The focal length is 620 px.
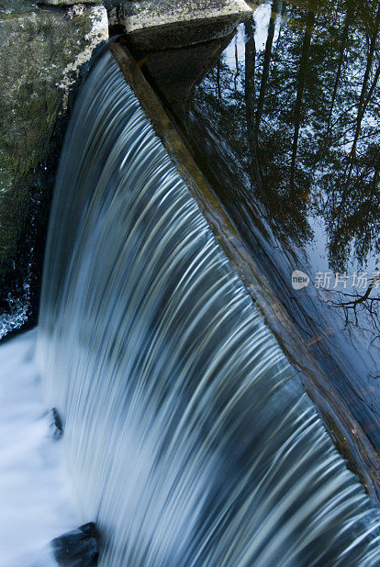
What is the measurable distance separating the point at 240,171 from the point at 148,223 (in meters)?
0.58

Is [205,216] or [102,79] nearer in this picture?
[205,216]

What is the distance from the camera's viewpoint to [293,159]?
2.75m

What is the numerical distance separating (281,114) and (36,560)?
2.28m

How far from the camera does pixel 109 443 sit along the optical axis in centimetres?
245

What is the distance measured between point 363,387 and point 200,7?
2298 millimetres

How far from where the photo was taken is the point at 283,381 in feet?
5.24

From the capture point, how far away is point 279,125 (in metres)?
2.96

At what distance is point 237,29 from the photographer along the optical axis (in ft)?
11.8

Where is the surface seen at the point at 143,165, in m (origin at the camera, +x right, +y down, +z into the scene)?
(-0.18, -0.46, 2.44)

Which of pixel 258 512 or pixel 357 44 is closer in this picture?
pixel 258 512

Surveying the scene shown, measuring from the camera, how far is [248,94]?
3.16 metres

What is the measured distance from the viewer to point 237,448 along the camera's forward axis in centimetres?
169

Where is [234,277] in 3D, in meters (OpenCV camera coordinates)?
(0.14, -0.02, 1.88)

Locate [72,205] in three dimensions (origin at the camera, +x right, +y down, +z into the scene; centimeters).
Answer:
(-58, -39, 306)

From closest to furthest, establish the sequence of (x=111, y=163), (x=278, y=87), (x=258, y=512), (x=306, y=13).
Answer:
1. (x=258, y=512)
2. (x=111, y=163)
3. (x=278, y=87)
4. (x=306, y=13)

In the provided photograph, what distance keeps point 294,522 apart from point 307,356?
44 centimetres

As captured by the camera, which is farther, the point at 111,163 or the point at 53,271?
the point at 53,271

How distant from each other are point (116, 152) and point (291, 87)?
1.09 m

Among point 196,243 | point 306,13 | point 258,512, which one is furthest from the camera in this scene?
point 306,13

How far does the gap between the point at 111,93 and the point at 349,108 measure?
3.78ft

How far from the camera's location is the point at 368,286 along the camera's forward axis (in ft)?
7.15

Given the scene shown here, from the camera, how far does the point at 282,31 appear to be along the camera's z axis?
3.64 meters
